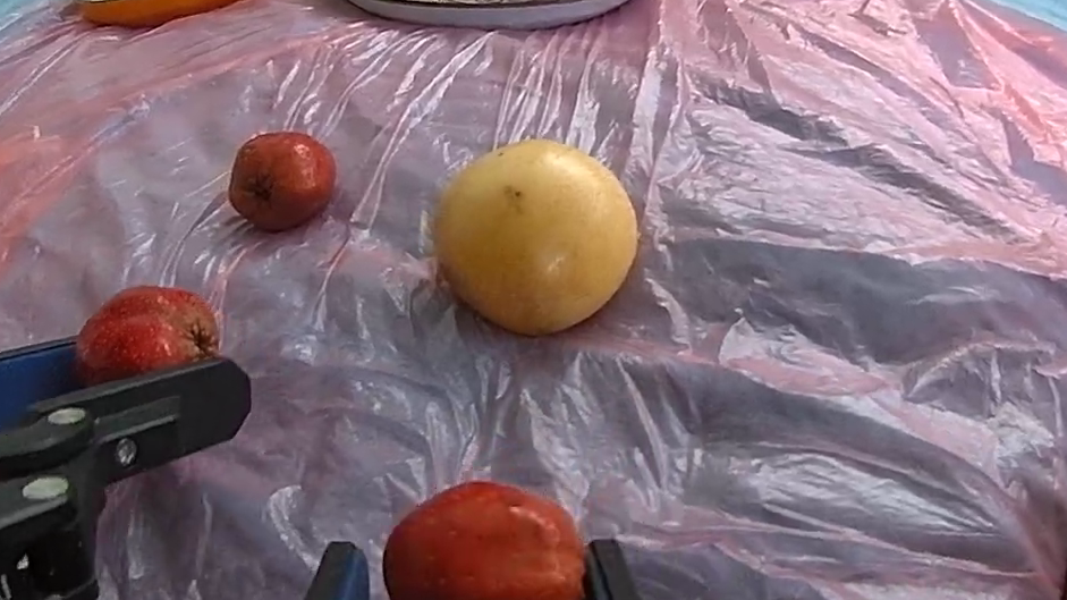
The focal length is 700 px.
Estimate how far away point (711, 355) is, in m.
0.169
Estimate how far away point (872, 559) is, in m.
0.136
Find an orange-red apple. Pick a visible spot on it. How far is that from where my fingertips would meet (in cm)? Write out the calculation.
Where the fingertips would meet: pixel (475, 572), depth: about 12.9 cm
Orange-red apple: pixel (485, 576), depth: about 10.1 cm
Ahead = object depth - fingertip depth = 10.1 - 12.9 = -2.8 cm
Right of the fingertips: about 0.1 cm
Down from the fingertips: about -0.7 cm
Total distance = sqrt(ahead^2 + right^2 + down^2) = sqrt((-2.8)^2 + 0.1^2 + (-0.7)^2) = 2.9 cm
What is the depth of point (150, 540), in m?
0.149
